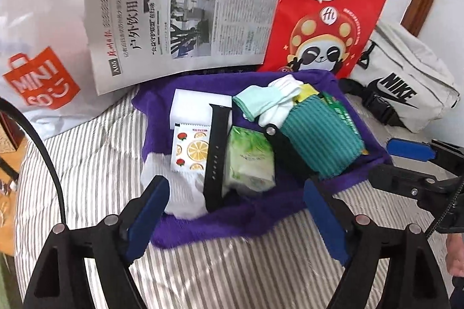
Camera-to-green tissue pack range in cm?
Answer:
23.6 cm
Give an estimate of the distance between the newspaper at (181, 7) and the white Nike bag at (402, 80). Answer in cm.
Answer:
46.2 cm
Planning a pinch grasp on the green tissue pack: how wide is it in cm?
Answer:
6.0 cm
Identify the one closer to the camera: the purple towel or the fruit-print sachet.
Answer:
The purple towel
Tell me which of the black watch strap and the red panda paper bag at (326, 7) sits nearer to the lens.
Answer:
The black watch strap
